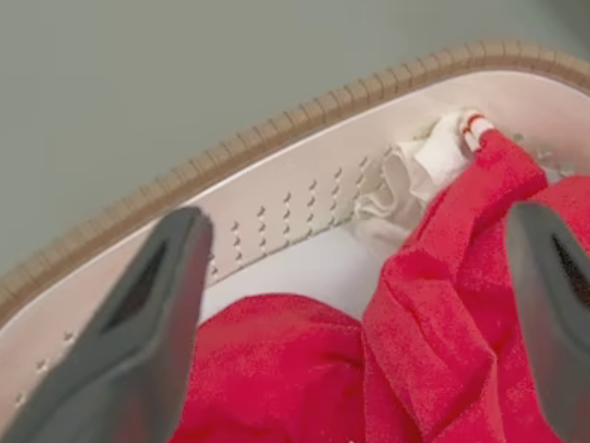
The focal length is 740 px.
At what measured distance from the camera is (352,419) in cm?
29.6

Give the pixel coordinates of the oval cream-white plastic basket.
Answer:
[282, 124]

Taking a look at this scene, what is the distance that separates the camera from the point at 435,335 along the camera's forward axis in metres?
0.256

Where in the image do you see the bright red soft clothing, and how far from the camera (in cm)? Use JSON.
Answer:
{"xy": [432, 378], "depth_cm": 25.0}

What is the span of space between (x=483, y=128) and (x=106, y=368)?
10.16 inches

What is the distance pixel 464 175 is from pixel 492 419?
98 millimetres

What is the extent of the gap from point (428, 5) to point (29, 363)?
1.072ft

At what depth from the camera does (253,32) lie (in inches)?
17.67

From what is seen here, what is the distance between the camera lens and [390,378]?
26.8cm

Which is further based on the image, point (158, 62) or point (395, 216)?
point (158, 62)

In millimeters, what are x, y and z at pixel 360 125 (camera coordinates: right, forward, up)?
(28, 305, 40)

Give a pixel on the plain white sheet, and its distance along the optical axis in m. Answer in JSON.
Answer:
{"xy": [300, 279], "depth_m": 0.339}

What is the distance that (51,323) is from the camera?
0.880ft

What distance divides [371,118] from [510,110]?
67mm

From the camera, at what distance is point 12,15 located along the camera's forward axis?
442 mm

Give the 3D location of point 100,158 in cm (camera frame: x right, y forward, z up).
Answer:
(-10.7, 41.3, 3.5)

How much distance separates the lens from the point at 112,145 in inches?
16.42

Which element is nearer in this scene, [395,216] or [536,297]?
[536,297]

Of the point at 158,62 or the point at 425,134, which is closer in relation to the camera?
the point at 425,134

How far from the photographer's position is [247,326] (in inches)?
11.91
